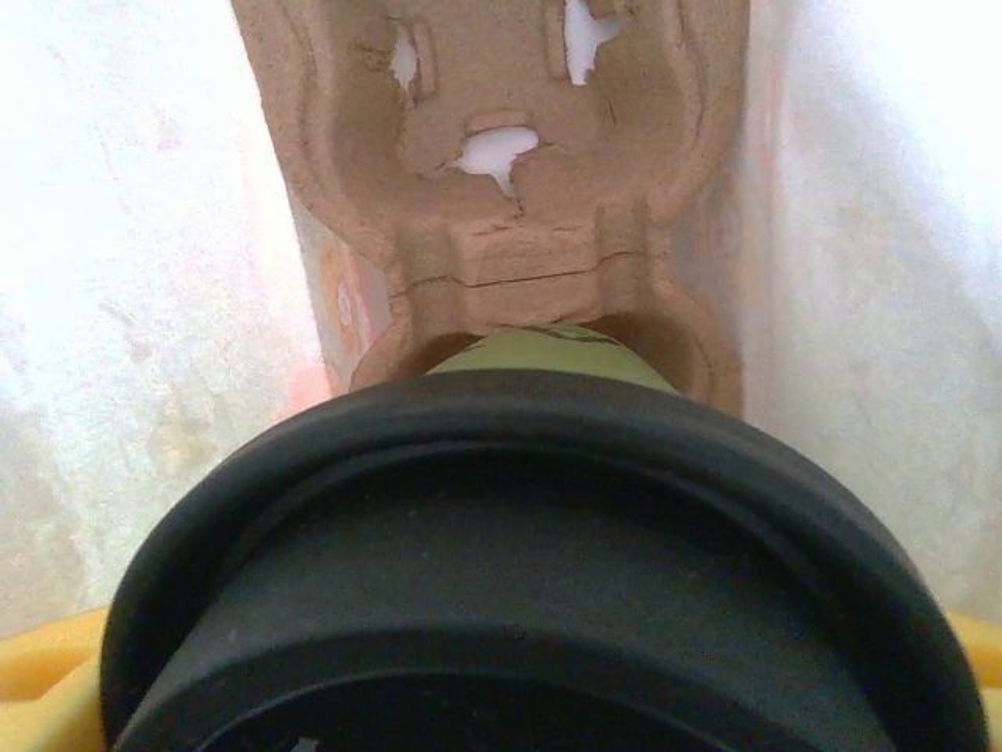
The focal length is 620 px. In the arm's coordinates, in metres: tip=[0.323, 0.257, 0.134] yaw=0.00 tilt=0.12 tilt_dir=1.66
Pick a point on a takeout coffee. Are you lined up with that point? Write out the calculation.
Takeout coffee: pixel (533, 533)
Going straight down, the gripper lands at: (504, 421)
Offset right in the picture ~ 0.003 m
Offset up in the picture ~ 0.036 m (measured parallel to the ground, though from here the point appears below the landing spot)
Picture right, in the arm's axes = (cos(yaw), sin(yaw)) = (cos(0.00), sin(0.00)) = (1.000, 0.000)
Picture up, in the arm's axes = (-sin(yaw), cos(yaw)) = (0.000, 1.000)
Move = offset right * picture right + offset up * picture up = 0.003 * (1.000, 0.000) + 0.036 * (0.000, 1.000) = (0.003, 0.036) m
Target = tip + move = (0.323, 0.257) + (0.003, 0.036) = (0.326, 0.293) m
Length of the move = sqrt(0.003**2 + 0.036**2) = 0.036 m
Lined up (within 0.02 m)? 0.036 >= 0.02, so no
